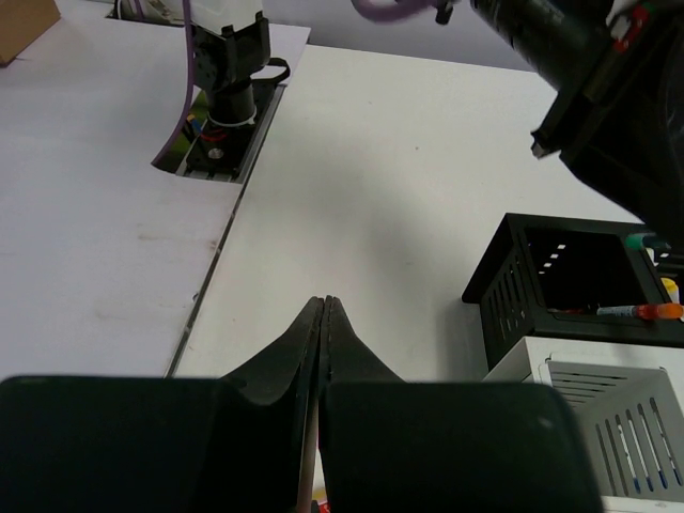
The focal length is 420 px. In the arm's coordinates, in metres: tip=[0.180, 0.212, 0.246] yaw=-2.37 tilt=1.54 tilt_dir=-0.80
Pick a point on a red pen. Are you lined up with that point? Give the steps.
Red pen: pixel (640, 312)
Going straight down, the gripper lands at: (313, 461)
Offset right in the image ≈ 0.215 m
Offset up in the image ≈ 0.067 m
Image right, in the arm's axes = (cos(yaw), sin(yaw)) = (cos(-2.37), sin(-2.37)) = (-0.717, -0.697)
Image up, in the arm's axes = (-sin(yaw), cos(yaw)) = (0.697, -0.717)
Move = offset right * image right + offset up * image up = 0.215 * (-0.717, -0.697) + 0.067 * (0.697, -0.717) = (-0.107, -0.198) m
New position = tip + move = (0.180, 0.212) + (-0.107, -0.198) = (0.073, 0.014) m
Distance to move = sqrt((-0.107)^2 + (-0.198)^2) = 0.225 m
Lined up (within 0.02 m)? 0.225 >= 0.02, so no
